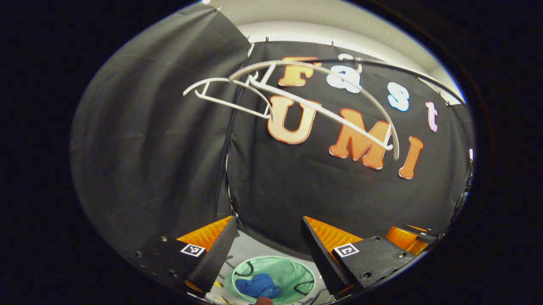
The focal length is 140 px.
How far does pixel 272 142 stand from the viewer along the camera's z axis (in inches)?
33.01

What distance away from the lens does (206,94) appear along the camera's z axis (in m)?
0.674

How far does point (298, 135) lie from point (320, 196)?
428mm

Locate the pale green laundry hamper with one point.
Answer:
(292, 271)

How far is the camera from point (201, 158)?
0.782m

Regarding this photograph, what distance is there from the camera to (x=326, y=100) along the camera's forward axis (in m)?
0.695

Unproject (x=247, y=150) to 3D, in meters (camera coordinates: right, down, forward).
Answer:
(-0.162, -0.029, 0.929)

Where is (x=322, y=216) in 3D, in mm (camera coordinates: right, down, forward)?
(316, 441, 720)

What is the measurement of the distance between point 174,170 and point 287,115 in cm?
73.7

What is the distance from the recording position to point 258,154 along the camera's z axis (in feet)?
2.911

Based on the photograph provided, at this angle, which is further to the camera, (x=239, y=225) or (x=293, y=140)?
(x=239, y=225)

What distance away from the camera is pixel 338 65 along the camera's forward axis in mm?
638

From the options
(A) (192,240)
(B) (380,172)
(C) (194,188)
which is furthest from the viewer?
(C) (194,188)

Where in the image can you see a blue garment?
(258, 286)

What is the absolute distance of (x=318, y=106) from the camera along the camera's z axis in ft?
2.340

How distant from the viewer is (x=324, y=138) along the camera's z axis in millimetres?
714

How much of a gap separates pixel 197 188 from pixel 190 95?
64.6cm

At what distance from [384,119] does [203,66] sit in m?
1.127
